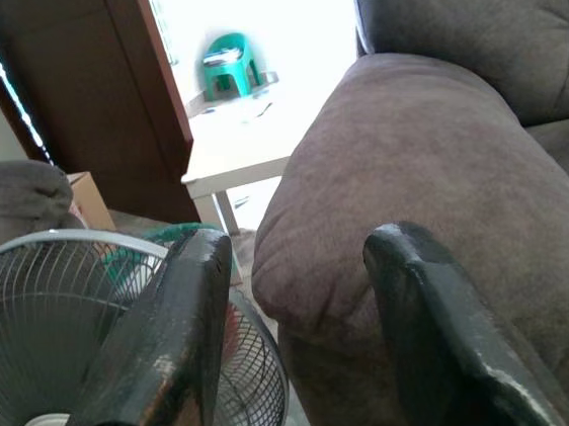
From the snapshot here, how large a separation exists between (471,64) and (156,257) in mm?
563

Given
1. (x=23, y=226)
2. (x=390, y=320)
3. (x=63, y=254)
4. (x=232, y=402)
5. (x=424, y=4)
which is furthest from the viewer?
(x=424, y=4)

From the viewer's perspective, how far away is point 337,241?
0.838ft

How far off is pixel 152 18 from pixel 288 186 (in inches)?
35.74

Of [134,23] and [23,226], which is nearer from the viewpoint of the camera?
[23,226]

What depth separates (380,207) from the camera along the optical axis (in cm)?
26.2

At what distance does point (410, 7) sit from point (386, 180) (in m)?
0.481

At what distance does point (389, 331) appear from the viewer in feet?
0.305

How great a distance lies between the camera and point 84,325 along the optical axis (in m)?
0.315

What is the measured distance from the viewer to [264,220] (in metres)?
0.331

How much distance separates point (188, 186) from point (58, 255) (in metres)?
0.616

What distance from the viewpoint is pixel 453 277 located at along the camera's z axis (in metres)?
0.072

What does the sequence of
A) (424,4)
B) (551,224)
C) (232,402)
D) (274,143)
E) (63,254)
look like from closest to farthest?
(551,224) → (63,254) → (232,402) → (424,4) → (274,143)

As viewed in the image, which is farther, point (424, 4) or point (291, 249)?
point (424, 4)

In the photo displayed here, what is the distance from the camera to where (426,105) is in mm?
403

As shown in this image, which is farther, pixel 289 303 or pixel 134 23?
pixel 134 23

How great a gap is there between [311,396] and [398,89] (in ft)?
1.125

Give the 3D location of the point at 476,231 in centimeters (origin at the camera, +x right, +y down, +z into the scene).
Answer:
(11.4, 1.1, 24.5)

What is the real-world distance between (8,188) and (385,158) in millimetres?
472

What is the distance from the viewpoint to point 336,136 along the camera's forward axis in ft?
1.217

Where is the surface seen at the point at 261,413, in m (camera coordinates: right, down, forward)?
(-0.023, 0.202, 0.405)

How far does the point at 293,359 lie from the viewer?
1.137 ft

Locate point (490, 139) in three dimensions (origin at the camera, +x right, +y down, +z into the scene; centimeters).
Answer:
(17.3, -6.2, 34.7)
